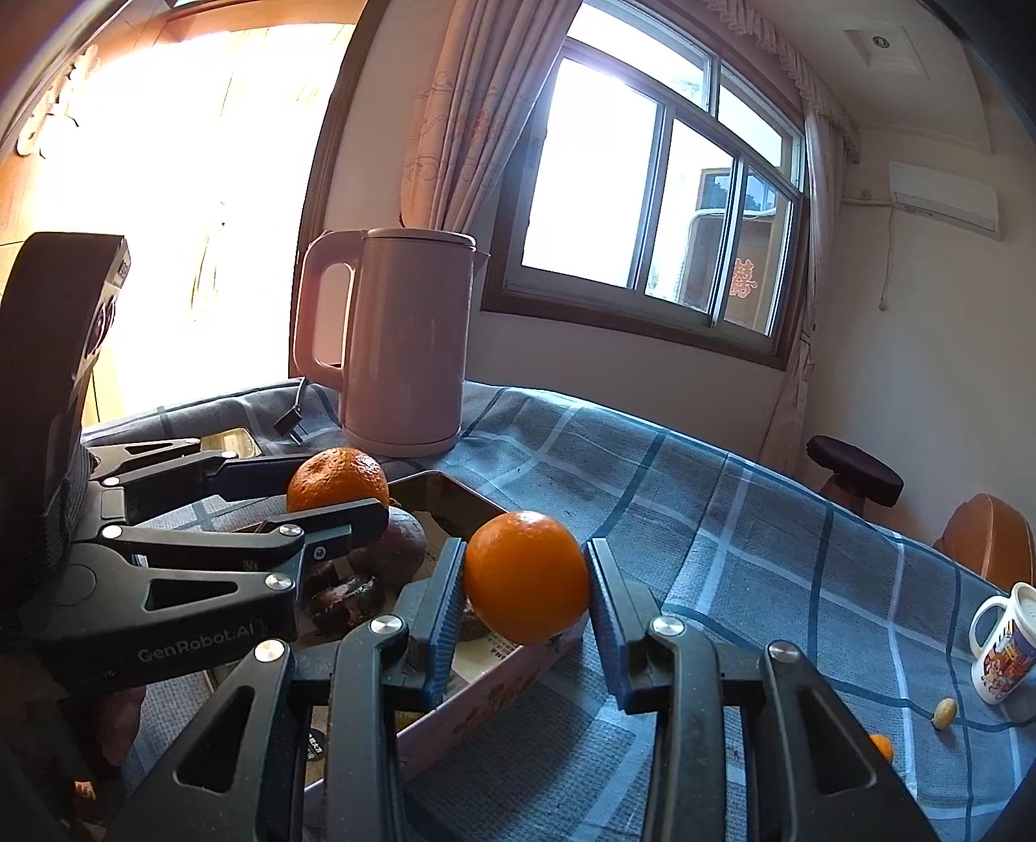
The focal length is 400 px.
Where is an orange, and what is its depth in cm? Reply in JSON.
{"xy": [526, 580], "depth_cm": 10.2}
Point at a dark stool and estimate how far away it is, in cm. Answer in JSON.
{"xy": [858, 480], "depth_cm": 137.9}
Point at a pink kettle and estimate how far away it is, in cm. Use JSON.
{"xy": [397, 378], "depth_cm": 37.8}
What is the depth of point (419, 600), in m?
0.089
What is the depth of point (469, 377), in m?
1.204
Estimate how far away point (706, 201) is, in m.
1.400
